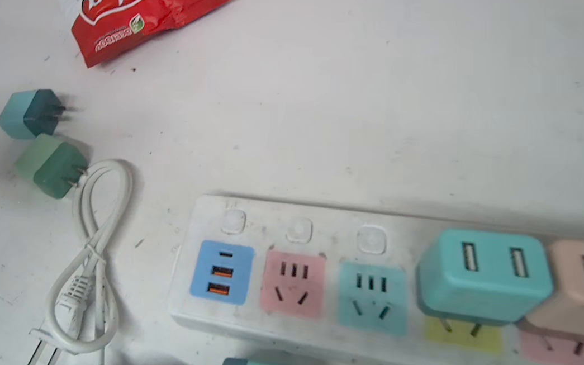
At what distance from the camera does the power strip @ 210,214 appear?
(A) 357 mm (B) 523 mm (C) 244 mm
(C) 244 mm

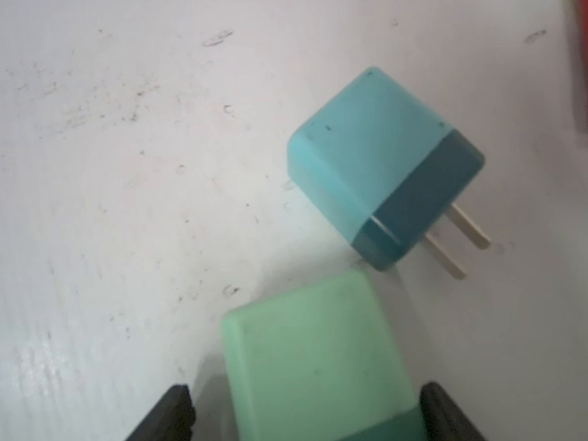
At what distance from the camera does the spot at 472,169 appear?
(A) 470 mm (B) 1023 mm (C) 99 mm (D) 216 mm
(C) 99 mm

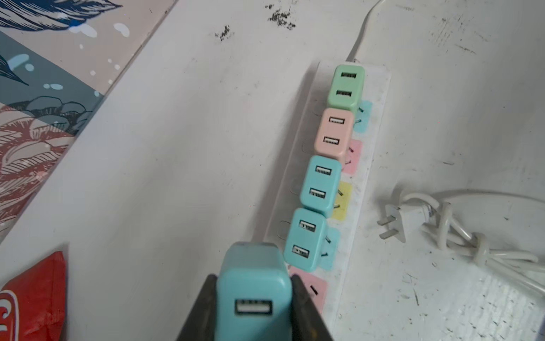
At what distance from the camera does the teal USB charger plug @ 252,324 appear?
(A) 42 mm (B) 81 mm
(B) 81 mm

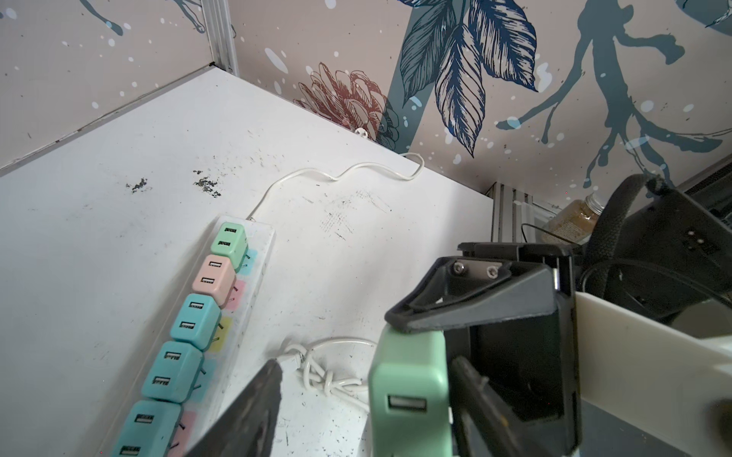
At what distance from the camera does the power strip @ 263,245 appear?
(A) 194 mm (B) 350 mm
(B) 350 mm

